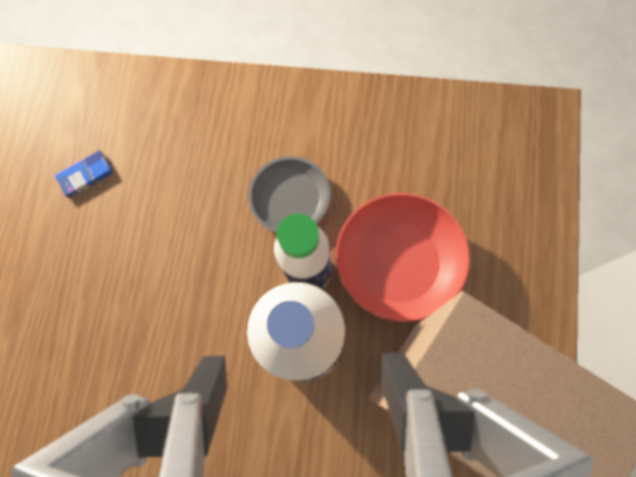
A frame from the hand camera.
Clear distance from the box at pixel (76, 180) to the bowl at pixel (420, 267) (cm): 24.3
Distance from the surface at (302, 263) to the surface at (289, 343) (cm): 7.7
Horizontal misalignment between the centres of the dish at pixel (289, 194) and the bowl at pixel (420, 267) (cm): 12.2
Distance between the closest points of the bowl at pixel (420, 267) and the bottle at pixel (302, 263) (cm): 0.5
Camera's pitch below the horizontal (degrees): 73
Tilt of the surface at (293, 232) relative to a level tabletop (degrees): 0
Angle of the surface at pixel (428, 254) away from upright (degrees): 90
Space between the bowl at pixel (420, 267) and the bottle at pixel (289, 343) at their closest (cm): 2.0
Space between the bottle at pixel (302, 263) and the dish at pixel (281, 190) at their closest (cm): 1.5
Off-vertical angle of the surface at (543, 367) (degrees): 90
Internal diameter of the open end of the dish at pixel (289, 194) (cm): 7.3
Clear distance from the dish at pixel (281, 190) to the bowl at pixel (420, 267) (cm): 2.7
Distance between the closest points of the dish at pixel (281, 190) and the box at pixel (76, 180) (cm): 14.4
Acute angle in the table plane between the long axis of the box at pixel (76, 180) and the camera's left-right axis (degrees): 32
